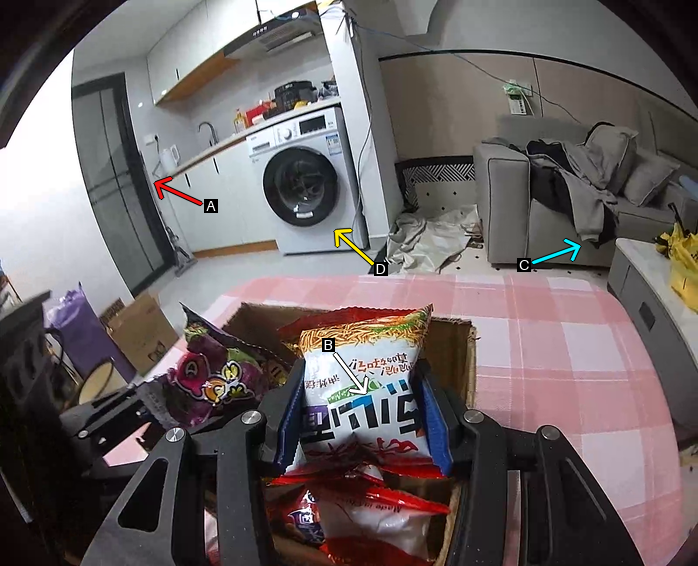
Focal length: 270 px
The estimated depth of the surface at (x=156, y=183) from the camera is 2.2 m.
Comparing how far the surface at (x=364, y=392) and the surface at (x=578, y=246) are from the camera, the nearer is the surface at (x=364, y=392).
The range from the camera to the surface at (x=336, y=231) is 1.8 m.
